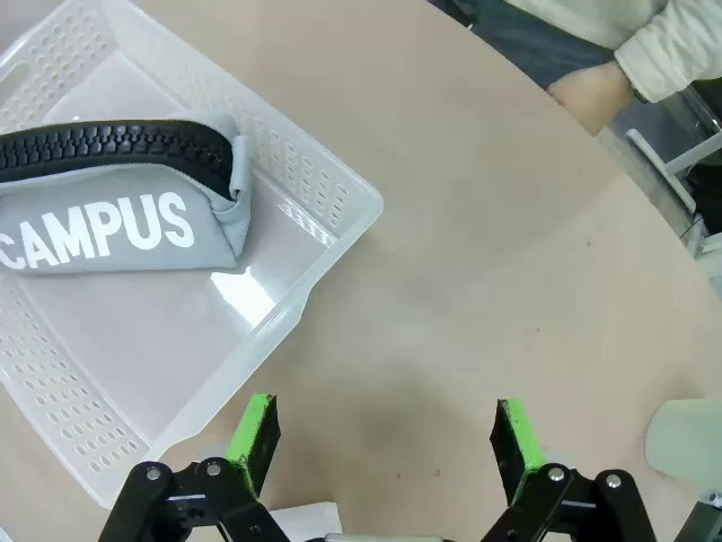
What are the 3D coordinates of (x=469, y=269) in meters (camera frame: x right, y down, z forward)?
(0.075, -0.008, 0.275)

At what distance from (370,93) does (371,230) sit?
0.367 feet

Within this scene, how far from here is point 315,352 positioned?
0.253 m

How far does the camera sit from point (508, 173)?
293 mm

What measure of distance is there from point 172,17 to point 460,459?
42.9 cm

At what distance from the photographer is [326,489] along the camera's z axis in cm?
23.9

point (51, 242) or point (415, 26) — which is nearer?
point (51, 242)

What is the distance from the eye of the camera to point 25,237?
19.7 centimetres

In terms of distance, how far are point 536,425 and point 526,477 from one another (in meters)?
0.196

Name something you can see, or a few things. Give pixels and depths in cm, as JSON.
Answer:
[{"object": "pale green cup", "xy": [688, 435], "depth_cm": 22.3}]

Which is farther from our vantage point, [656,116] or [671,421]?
[656,116]

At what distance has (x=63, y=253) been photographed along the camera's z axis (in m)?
0.212

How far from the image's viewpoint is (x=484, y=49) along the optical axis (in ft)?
1.036

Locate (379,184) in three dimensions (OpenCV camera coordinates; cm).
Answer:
(1.3, -6.6, 27.8)

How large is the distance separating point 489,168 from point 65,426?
327 millimetres

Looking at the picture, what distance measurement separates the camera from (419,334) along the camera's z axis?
26.3cm

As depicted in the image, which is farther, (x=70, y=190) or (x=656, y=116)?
(x=656, y=116)

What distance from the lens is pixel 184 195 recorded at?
0.197m
